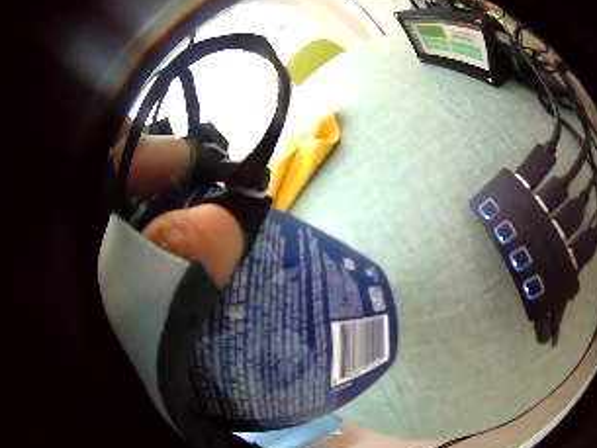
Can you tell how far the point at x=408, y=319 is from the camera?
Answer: 99 millimetres.
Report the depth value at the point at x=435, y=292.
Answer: 85 millimetres.
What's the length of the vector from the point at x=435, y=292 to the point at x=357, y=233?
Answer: 98 millimetres.
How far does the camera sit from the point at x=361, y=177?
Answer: 173 millimetres.
